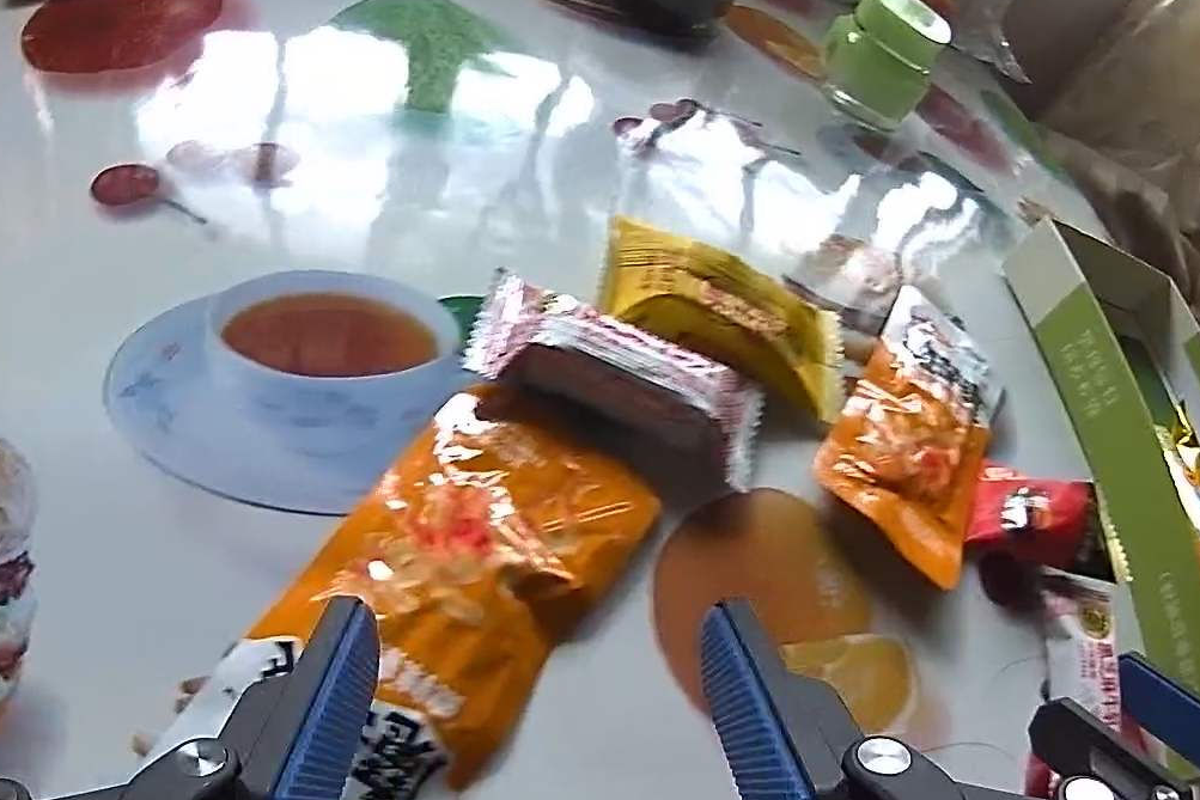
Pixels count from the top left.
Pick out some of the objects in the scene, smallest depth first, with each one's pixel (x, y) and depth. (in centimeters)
red snack packet: [525, 335]; 16.8 cm
red snack packet: [1055, 524]; 17.9 cm
yellow snack packet: [698, 295]; 18.3 cm
orange snack packet: [907, 450]; 19.4 cm

